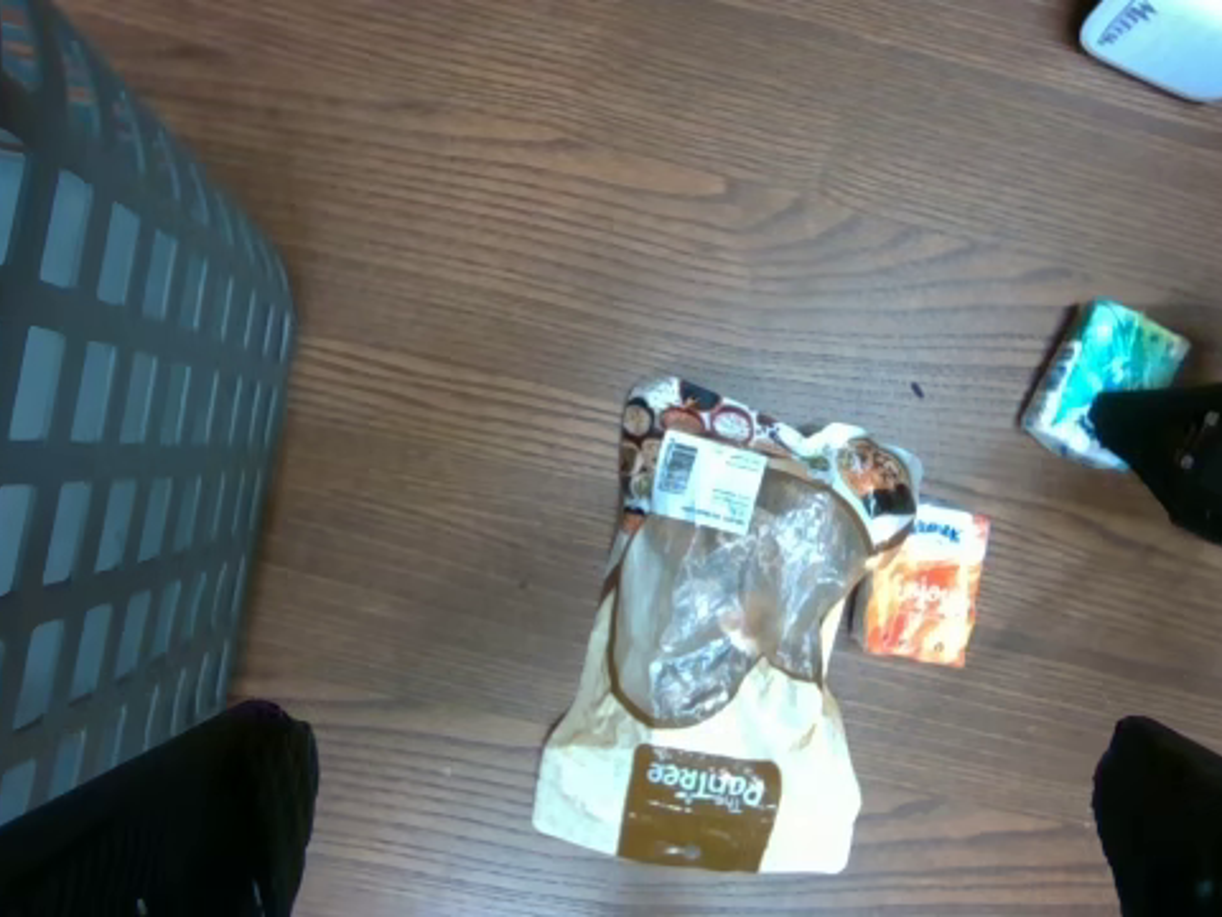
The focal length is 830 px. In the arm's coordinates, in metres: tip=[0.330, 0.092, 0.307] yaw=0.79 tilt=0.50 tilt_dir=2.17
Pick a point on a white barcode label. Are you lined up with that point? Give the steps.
White barcode label: pixel (709, 475)
Spot straight below the gripper: (631, 554)
Gap right in the picture: about 0.035 m
Gap up in the picture: about 0.037 m
Picture right, in the arm's axes = (cos(yaw), sin(yaw)) = (cos(0.79), sin(0.79)) = (0.704, 0.710)
Picture up, in the arm's axes = (-sin(yaw), cos(yaw)) = (-0.710, 0.704)
Move = gap right * picture right + gap up * picture up = 0.035 * (0.704, 0.710) + 0.037 * (-0.710, 0.704) = (-0.002, 0.051) m
Goal = tip + move = (0.330, 0.092) + (-0.002, 0.051) = (0.328, 0.143) m
Distance to move = sqrt((-0.002)^2 + 0.051^2) = 0.051 m
Lined up (within 0.02 m)? 0.051 >= 0.02, so no
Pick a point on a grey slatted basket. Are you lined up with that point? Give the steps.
Grey slatted basket: pixel (87, 304)
Spot straight below the gripper: (631, 554)
Gap right in the picture: about -0.142 m
Gap up in the picture: about 0.075 m
Picture right, in the arm's axes = (cos(yaw), sin(yaw)) = (cos(0.79), sin(0.79)) = (0.704, 0.710)
Picture up, in the arm's axes = (-sin(yaw), cos(yaw)) = (-0.710, 0.704)
Move = gap right * picture right + gap up * picture up = -0.142 * (0.704, 0.710) + 0.075 * (-0.710, 0.704) = (-0.153, -0.048) m
Goal = tip + move = (0.330, 0.092) + (-0.153, -0.048) = (0.177, 0.044) m
Distance to move = sqrt((-0.153)^2 + (-0.048)^2) = 0.160 m
Lined up (within 0.02 m)? 0.160 >= 0.02, so no
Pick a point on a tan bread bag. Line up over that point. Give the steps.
Tan bread bag: pixel (698, 773)
Spot straight below the gripper: (631, 554)
Gap right in the picture: about 0.032 m
Gap up in the picture: about -0.098 m
Picture right, in the arm's axes = (cos(yaw), sin(yaw)) = (cos(0.79), sin(0.79)) = (0.704, 0.710)
Picture up, in the arm's axes = (-sin(yaw), cos(yaw)) = (-0.710, 0.704)
Move = gap right * picture right + gap up * picture up = 0.032 * (0.704, 0.710) + (-0.098) * (-0.710, 0.704) = (0.092, -0.046) m
Goal = tip + move = (0.330, 0.092) + (0.092, -0.046) = (0.422, 0.046) m
Distance to move = sqrt(0.092^2 + (-0.046)^2) = 0.103 m
Lined up before moving (within 0.02 m)? 0.103 >= 0.02, so no
